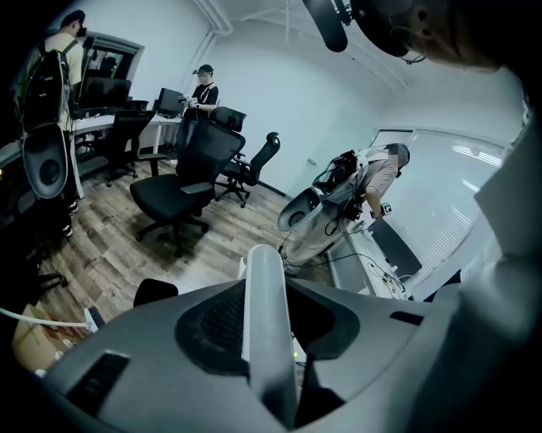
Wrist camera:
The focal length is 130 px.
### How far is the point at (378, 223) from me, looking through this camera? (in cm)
128.1 cm

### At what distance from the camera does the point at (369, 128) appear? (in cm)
188.3 cm

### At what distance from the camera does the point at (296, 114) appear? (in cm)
203.1 cm

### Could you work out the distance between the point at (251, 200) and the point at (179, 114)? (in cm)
238.5 cm

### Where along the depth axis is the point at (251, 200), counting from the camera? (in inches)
87.9 in

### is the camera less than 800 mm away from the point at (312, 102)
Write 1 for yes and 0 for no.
0

